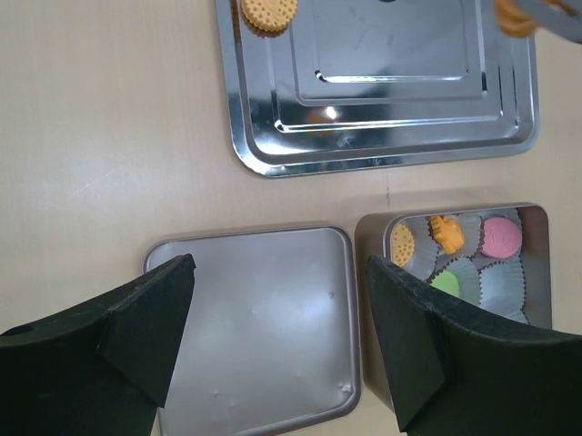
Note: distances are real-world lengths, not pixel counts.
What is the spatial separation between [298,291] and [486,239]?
0.201 m

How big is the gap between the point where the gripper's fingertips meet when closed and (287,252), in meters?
0.175

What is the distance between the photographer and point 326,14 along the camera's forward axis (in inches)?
12.95

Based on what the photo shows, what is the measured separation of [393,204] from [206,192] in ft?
0.599

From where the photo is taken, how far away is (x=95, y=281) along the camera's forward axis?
0.912 feet

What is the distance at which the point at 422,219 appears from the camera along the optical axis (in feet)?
1.104

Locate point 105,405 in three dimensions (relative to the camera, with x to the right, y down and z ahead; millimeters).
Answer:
(-43, 42, 80)

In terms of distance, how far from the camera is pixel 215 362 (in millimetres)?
308

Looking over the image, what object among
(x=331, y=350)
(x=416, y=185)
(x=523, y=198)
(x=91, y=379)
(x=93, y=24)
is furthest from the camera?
(x=523, y=198)

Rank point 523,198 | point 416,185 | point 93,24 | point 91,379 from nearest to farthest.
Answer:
point 91,379, point 93,24, point 416,185, point 523,198

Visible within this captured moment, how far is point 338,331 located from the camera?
1.123ft

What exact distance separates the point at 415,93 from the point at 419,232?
0.469ft

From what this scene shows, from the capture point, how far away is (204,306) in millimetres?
304

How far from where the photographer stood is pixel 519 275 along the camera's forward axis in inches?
14.90

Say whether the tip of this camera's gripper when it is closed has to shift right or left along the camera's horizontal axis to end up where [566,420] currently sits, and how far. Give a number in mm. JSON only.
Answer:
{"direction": "right", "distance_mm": 42}

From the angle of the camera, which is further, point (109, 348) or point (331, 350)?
point (331, 350)

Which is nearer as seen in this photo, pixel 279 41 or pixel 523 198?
pixel 279 41

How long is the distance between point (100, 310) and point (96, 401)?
21mm

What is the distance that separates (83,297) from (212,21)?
0.250 m

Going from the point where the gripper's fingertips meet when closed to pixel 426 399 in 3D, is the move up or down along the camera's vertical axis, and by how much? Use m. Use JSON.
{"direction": "down", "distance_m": 0.026}

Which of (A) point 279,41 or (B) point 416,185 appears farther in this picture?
(B) point 416,185

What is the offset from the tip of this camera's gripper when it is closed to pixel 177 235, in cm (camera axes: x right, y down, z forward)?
(-9.0, -0.6, 14.7)

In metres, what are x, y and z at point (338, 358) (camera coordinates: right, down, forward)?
(0.044, 0.131, 0.343)

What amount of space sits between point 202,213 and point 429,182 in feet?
0.762

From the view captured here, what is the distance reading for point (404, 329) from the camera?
10.1cm

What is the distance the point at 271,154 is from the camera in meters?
0.316

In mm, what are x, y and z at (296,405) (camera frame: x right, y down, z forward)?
(3, 171, 331)
